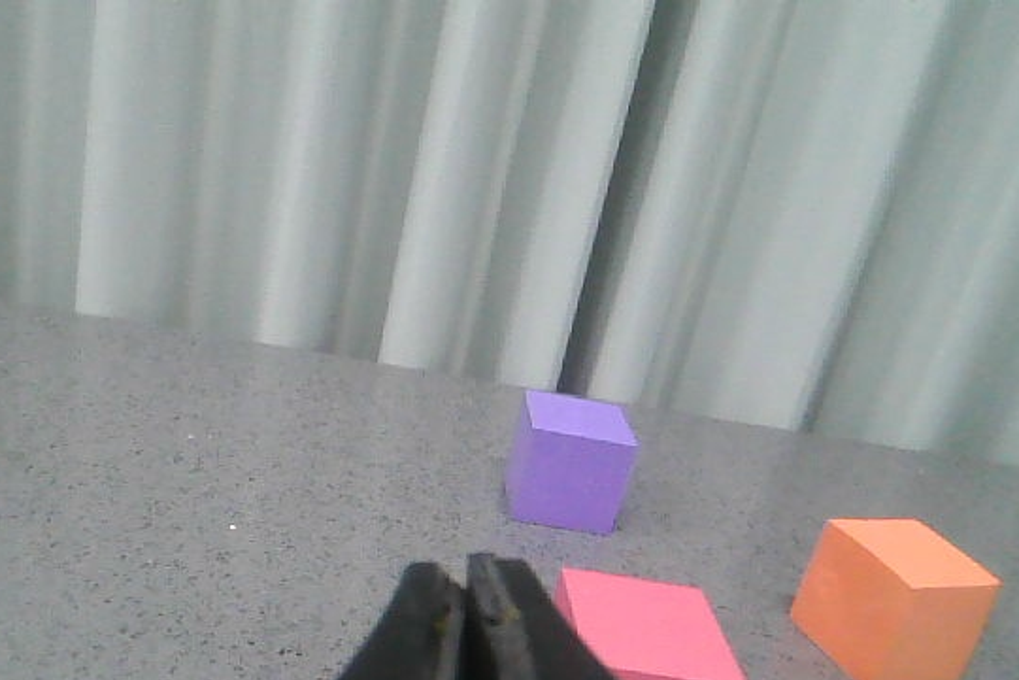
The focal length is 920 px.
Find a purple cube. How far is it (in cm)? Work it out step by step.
Location: (576, 444)
Edge pixels: (558, 526), (583, 400)
Apparent span = sqrt((583 - 558)^2 + (526 - 400)^2) = 128 px
Actual span: about 7.7 cm
Distance = focal length * actual span / apparent span = 920 * 7.7 / 128 = 55.3 cm
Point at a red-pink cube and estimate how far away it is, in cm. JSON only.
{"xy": [655, 633], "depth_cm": 34.5}
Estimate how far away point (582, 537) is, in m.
0.531
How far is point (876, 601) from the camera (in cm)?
44.0
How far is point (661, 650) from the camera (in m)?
0.336
